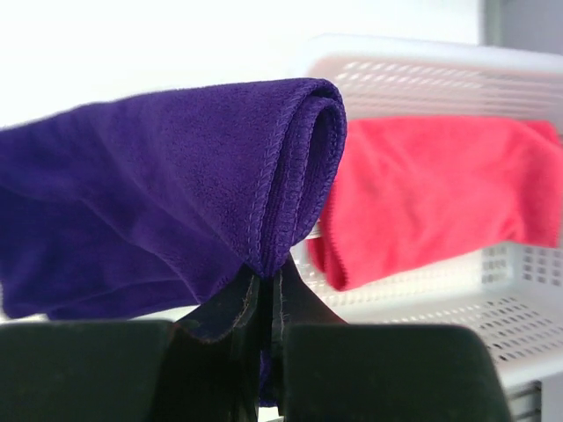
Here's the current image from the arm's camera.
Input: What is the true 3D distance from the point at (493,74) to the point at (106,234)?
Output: roughly 31.6 cm
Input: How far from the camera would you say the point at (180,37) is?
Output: About 28.7 cm.
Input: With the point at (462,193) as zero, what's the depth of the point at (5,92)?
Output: About -9.0 cm.
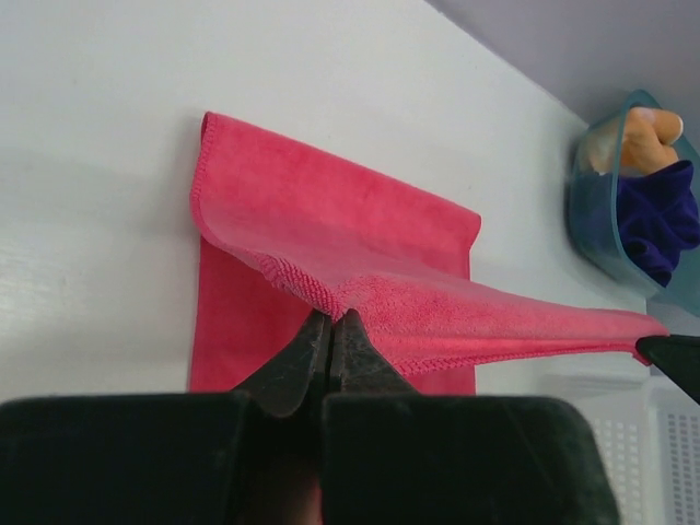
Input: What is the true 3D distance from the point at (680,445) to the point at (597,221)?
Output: roughly 38.9 cm
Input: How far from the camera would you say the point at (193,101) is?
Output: About 30.1 cm.
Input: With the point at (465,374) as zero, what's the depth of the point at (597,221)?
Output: About 12.0 cm.
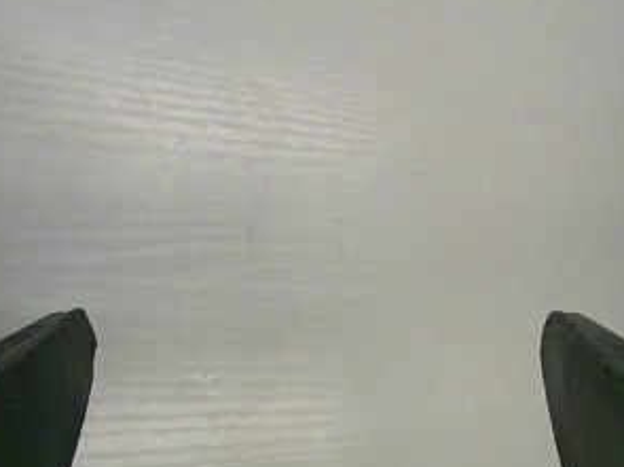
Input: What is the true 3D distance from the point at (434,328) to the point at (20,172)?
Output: roughly 14.3 cm
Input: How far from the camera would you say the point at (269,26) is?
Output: About 23.4 cm.
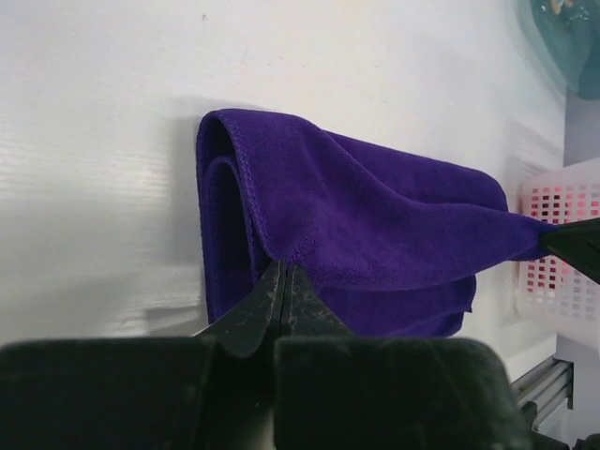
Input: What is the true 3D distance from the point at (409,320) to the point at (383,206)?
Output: roughly 11.6 cm
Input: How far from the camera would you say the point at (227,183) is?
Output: About 18.8 cm.
